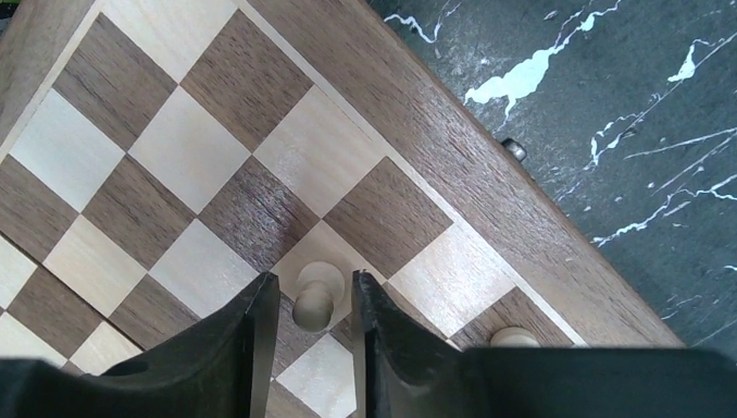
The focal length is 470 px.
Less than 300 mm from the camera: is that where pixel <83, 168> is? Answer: Yes.
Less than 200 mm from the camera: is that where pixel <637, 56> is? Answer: Yes.
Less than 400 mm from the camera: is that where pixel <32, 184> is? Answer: Yes.
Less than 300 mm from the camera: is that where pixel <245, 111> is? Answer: Yes.
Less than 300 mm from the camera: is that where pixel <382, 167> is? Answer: Yes.
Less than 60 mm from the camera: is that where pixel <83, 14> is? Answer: No.
